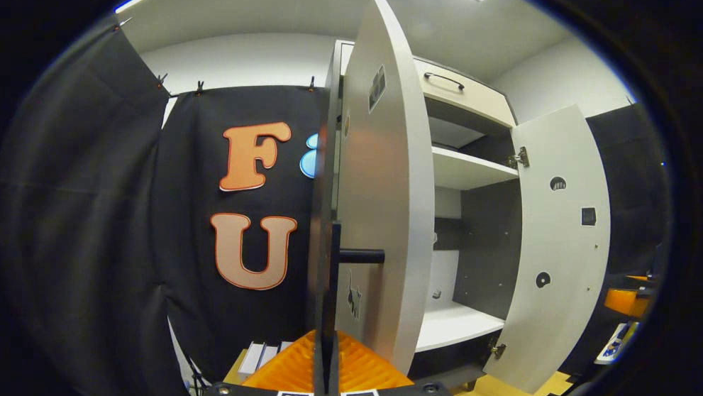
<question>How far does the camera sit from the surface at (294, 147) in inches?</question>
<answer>Approximately 17.1 inches</answer>
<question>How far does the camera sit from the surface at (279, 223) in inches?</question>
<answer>Approximately 15.6 inches</answer>
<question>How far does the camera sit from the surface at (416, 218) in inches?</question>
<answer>Approximately 3.9 inches</answer>
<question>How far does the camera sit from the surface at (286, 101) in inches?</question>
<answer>Approximately 17.7 inches</answer>
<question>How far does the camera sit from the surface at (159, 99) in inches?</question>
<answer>Approximately 13.1 inches</answer>
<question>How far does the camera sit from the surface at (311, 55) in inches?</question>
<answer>Approximately 16.9 inches</answer>
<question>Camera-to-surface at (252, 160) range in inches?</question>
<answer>Approximately 16.1 inches</answer>
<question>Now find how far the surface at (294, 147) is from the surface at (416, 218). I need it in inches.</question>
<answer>Approximately 15.1 inches</answer>
